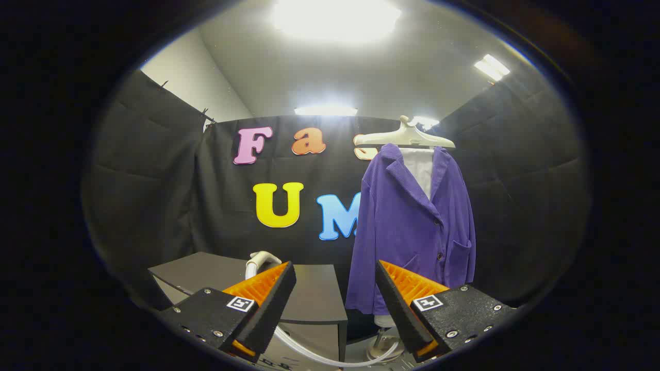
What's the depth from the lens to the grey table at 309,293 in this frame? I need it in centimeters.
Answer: 31.0 centimetres.
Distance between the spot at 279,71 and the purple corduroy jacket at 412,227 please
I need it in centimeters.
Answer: 244.0 centimetres.
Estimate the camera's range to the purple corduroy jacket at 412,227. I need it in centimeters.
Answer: 43.6 centimetres.
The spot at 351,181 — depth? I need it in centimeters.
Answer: 106.2 centimetres.
